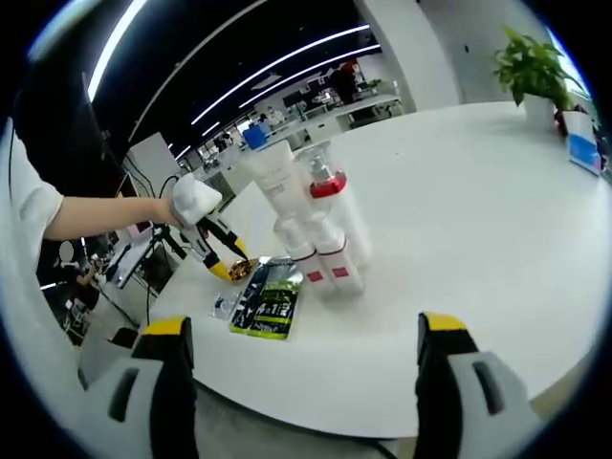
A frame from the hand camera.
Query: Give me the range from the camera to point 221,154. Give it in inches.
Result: That's 115.4 inches.
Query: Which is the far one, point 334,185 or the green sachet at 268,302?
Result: The green sachet at 268,302, it's more distant.
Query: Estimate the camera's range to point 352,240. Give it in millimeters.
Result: Approximately 226 millimeters.
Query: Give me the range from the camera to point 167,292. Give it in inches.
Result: 18.7 inches.
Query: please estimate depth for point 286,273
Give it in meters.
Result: Maybe 0.317 meters.
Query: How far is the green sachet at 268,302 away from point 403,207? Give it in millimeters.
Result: 270 millimeters
